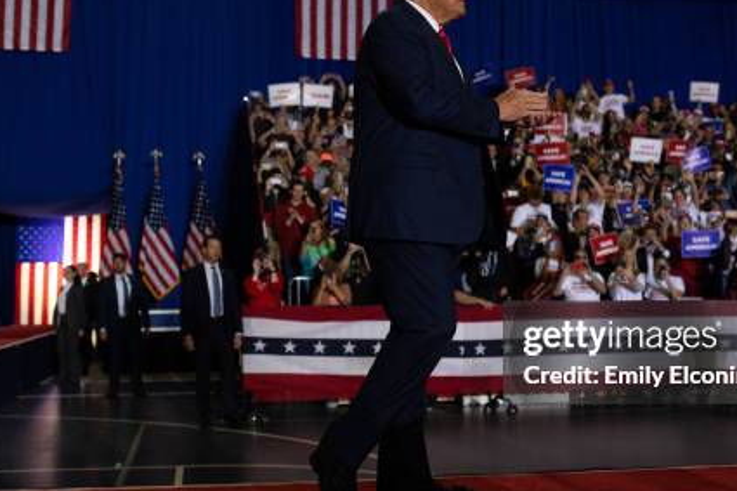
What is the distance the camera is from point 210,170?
14557mm

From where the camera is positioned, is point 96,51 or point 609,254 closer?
point 609,254

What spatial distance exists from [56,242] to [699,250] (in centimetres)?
982

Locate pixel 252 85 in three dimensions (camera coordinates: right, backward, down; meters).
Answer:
(-1.79, -14.87, -2.46)

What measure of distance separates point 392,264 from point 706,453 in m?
3.69

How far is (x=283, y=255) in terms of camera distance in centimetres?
1114

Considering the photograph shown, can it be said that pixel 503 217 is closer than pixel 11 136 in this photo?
Yes

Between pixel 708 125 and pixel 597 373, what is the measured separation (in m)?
6.88

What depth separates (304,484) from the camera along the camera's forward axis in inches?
130

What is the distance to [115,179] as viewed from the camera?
46.3ft

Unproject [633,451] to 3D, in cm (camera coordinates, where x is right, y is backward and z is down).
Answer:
(165, -592, 128)

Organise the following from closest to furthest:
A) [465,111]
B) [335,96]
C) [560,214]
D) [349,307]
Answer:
[465,111]
[349,307]
[560,214]
[335,96]

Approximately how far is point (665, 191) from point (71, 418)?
294 inches

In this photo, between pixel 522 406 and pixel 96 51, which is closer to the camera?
pixel 522 406

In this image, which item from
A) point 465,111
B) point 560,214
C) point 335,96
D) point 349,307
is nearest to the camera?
point 465,111

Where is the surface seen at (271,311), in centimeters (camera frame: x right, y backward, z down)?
(-86, -857, 58)

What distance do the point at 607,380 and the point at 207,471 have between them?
4009 mm

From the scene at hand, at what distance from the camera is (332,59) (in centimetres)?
1500

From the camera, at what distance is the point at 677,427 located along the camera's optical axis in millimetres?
7035

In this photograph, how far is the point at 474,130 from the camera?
9.25ft

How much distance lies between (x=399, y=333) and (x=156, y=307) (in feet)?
37.4

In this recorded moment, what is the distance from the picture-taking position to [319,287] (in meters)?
9.48

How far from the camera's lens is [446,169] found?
2.85 metres
